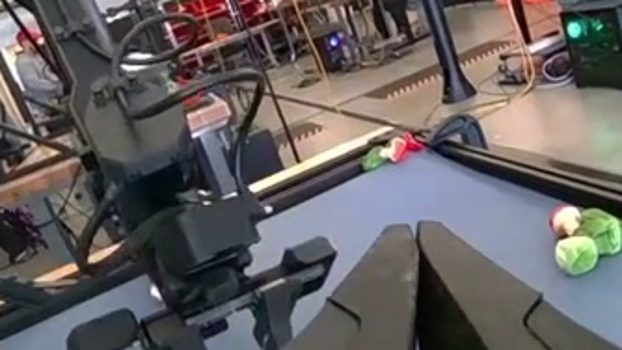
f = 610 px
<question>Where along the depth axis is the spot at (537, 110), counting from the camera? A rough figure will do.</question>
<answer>Looks like 348cm.</answer>
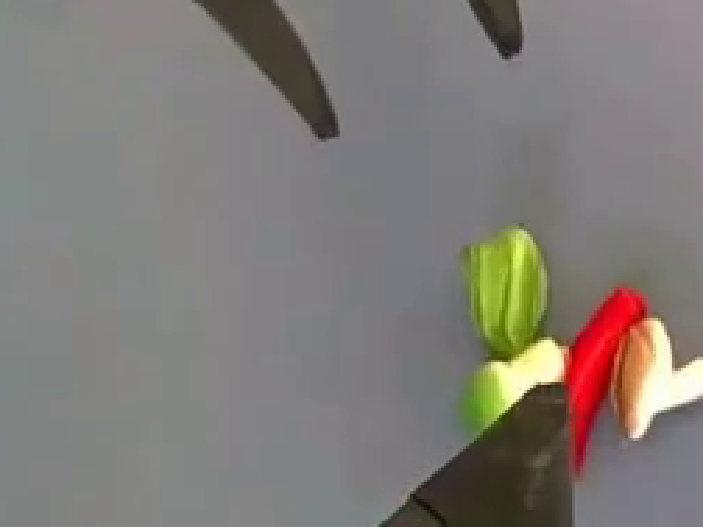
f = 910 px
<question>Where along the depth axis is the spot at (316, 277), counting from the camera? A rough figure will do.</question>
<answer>Looks like 32cm.</answer>
